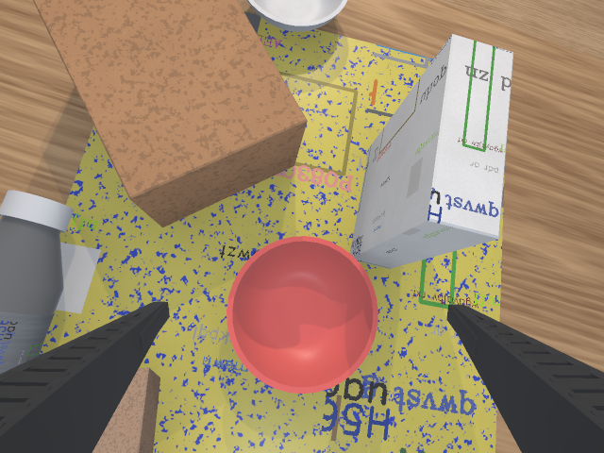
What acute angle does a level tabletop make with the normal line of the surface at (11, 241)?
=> ~64 deg
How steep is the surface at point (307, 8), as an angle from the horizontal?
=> ~0 deg
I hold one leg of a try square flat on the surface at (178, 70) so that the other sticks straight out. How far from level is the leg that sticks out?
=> ~90 deg
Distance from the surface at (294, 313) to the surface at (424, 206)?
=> ~11.3 centimetres
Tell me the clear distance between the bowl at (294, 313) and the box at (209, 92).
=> ~4.3 centimetres
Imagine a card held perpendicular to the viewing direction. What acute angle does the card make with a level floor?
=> ~15 deg
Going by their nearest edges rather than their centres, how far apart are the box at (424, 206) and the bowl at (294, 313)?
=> ~0.5 centimetres
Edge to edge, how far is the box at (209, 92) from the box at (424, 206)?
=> ~4.8 centimetres
